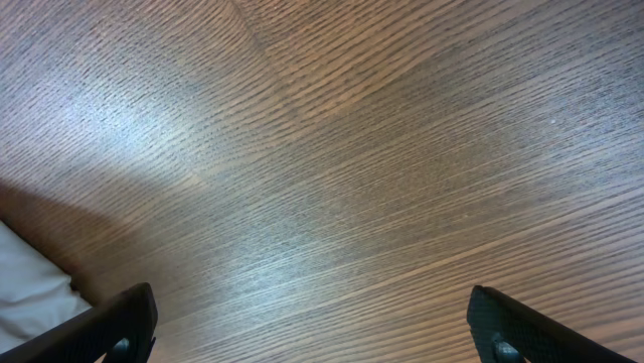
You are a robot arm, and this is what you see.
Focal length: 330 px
To face the white cloth seen at (41, 303) head-on, the hand should translate 21.8 centimetres left and 12.1 centimetres down.
To be level with the white cloth seen at (41, 303), the gripper must still advance 11.7 centimetres.
